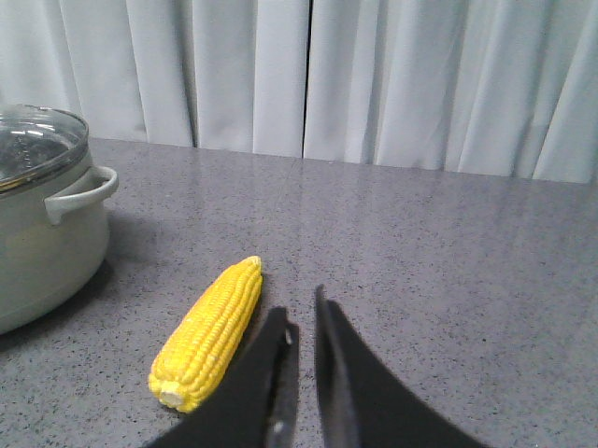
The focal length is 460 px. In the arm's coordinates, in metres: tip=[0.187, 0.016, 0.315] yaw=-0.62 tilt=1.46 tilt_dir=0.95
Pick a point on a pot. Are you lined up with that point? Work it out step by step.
Pot: pixel (54, 190)
Spot straight below the gripper: (307, 339)
Error right in the image ≈ -0.200 m
Error up in the image ≈ 0.251 m
Image right, in the arm's axes = (cos(yaw), sin(yaw)) = (cos(-0.62), sin(-0.62)) = (0.814, -0.581)
Image up, in the arm's axes = (-sin(yaw), cos(yaw)) = (0.581, 0.814)
Move = error right × image right + error up × image up = -0.200 × (0.814, -0.581) + 0.251 × (0.581, 0.814) = (-0.017, 0.321) m
Goal = tip + move = (0.187, 0.016) + (-0.017, 0.321) = (0.170, 0.337) m
Distance to move = √((-0.017)² + 0.321²) = 0.321 m
Lined up (within 0.02 m)? 0.321 ≥ 0.02, so no
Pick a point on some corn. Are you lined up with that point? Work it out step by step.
Corn: pixel (190, 366)
Spot straight below the gripper: (307, 339)
Error right in the image ≈ -0.078 m
Error up in the image ≈ 0.153 m, after correcting for the viewing angle (in raw pixels, the point is below the landing spot)
Image right, in the arm's axes = (cos(yaw), sin(yaw)) = (cos(-0.62), sin(-0.62)) = (0.814, -0.581)
Image up, in the arm's axes = (-sin(yaw), cos(yaw)) = (0.581, 0.814)
Move = error right × image right + error up × image up = -0.078 × (0.814, -0.581) + 0.153 × (0.581, 0.814) = (0.025, 0.170) m
Goal = tip + move = (0.187, 0.016) + (0.025, 0.170) = (0.212, 0.186) m
Distance to move = √(0.025² + 0.170²) = 0.172 m
Lined up (within 0.02 m)? 0.172 ≥ 0.02, so no
